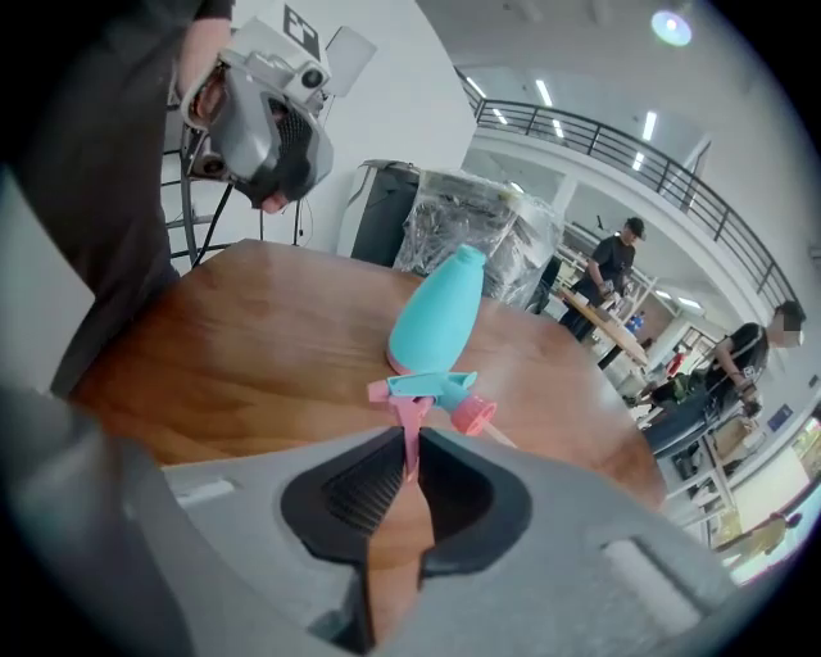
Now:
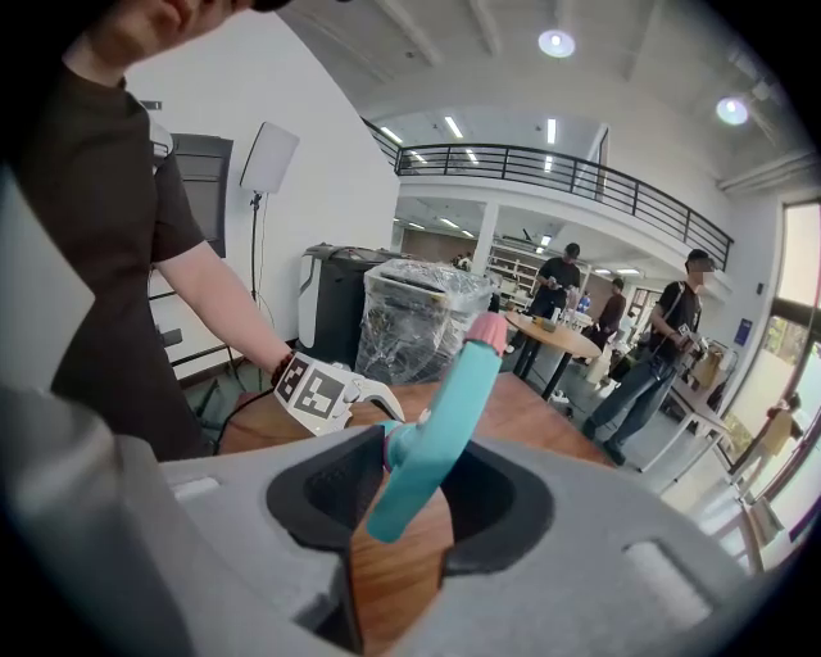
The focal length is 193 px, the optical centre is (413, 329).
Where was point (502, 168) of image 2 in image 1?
[589, 145]
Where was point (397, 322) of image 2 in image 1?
[447, 224]
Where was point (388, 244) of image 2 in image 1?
hidden
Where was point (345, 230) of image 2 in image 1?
[408, 156]
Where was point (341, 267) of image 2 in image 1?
[397, 178]
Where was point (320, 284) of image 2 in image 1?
[370, 194]
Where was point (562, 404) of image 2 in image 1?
hidden
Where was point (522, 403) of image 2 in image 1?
[578, 358]
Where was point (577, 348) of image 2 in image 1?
[629, 346]
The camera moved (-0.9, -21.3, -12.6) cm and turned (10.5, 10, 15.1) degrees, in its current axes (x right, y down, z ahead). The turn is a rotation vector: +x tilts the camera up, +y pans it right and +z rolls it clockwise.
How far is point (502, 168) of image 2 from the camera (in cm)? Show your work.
Same point in image 1: (589, 145)
Lens distortion: too large to triangulate
Estimated depth ≈ 292.4 cm
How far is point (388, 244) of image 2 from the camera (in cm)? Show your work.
Same point in image 1: hidden, so can't triangulate
Estimated depth ≈ 247.7 cm
